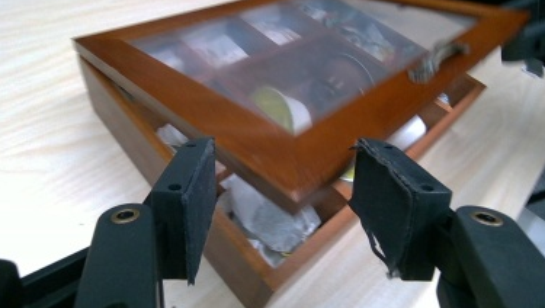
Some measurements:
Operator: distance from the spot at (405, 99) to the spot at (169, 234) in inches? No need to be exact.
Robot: 5 inches
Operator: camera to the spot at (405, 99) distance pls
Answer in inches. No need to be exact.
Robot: 6 inches
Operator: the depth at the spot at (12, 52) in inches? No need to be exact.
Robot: 10 inches
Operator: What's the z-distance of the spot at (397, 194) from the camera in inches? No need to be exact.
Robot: 3 inches
